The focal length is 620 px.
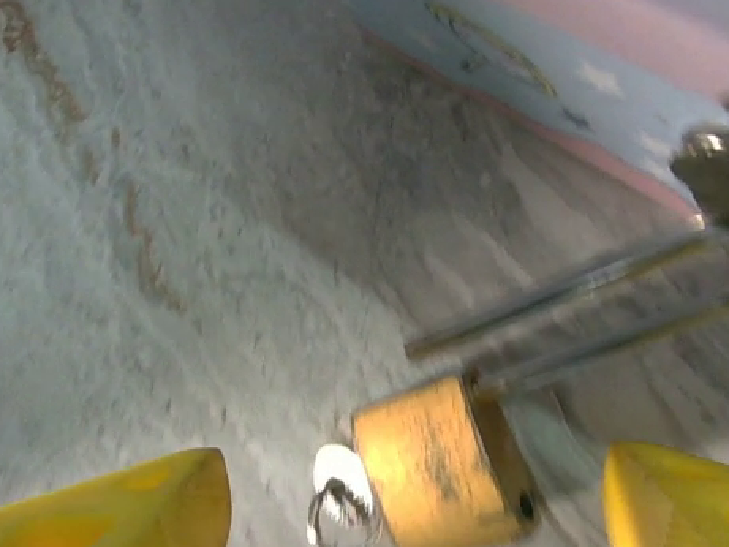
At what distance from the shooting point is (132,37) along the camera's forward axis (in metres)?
0.15

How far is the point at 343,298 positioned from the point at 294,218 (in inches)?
0.80

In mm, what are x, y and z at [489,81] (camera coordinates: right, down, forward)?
(22, -33, 103)

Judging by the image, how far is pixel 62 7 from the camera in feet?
0.51

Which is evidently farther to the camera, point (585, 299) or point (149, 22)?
point (149, 22)

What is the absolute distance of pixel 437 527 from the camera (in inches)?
4.19

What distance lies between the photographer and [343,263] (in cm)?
13.1

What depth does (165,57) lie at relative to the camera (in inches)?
5.76

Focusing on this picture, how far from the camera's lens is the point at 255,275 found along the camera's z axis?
0.14 metres

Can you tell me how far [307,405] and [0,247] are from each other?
8.9 cm

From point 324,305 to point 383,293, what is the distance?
0.01 metres

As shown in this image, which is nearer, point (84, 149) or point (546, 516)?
point (546, 516)

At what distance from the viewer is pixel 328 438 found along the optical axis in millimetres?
130

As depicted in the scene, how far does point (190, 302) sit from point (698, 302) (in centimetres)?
10.5

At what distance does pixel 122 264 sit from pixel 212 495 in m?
0.07

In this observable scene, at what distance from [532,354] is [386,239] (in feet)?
0.12

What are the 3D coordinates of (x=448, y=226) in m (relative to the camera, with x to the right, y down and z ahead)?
(0.017, -0.009, 0.124)

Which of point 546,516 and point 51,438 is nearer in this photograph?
point 546,516

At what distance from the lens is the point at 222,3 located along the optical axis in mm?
142

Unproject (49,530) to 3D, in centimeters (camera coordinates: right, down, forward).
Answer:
(-3.7, 3.0, 7.6)

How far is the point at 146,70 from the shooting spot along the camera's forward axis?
148mm
